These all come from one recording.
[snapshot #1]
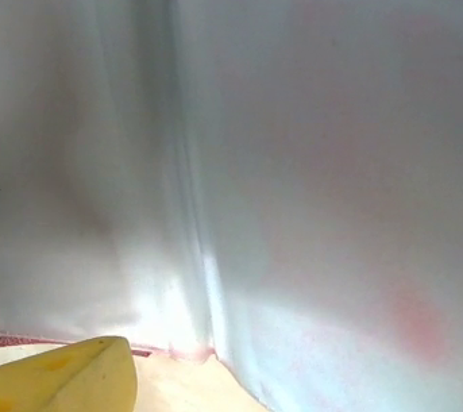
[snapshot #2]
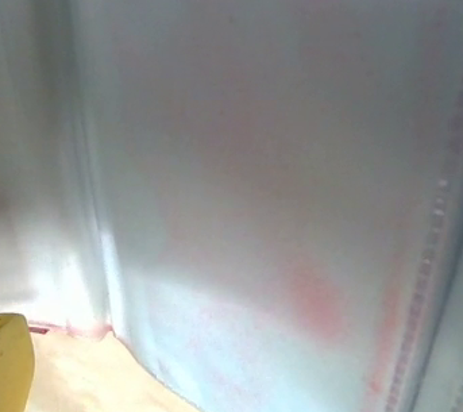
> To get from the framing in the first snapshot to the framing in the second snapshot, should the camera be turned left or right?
right
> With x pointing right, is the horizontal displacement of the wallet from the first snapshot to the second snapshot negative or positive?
negative
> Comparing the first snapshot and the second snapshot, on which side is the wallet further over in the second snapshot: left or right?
left
